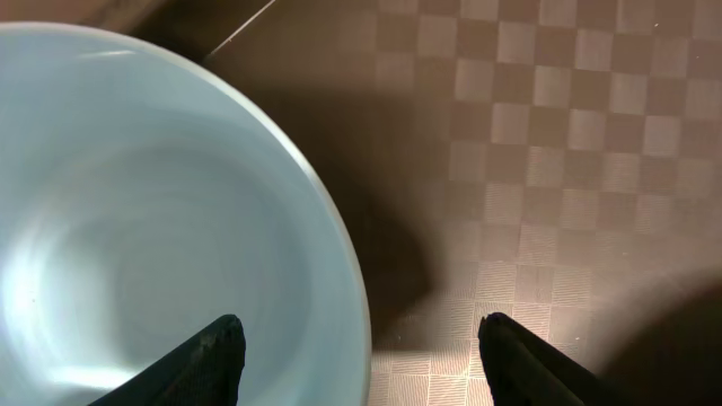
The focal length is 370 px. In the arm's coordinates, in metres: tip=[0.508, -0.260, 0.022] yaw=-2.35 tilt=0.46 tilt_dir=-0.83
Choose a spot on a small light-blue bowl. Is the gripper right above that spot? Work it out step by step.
Small light-blue bowl: at (148, 226)
Where the gripper would land: (359, 333)
Offset right in the image ~ -0.066 m
Offset up in the image ~ 0.026 m
Image right, in the arm's axes = (cos(yaw), sin(yaw)) = (cos(-2.35), sin(-2.35)) = (-0.703, -0.711)
Image up, in the arm's axes = (-sin(yaw), cos(yaw)) = (0.711, -0.703)
Move = offset right * image right + offset up * image up = -0.066 * (-0.703, -0.711) + 0.026 * (0.711, -0.703) = (0.065, 0.029) m
New position = tip + move = (0.508, -0.260) + (0.065, 0.029) = (0.573, -0.231) m
Distance to move = sqrt(0.065**2 + 0.029**2) = 0.071 m
Lined up (within 0.02 m)? 0.071 >= 0.02, so no
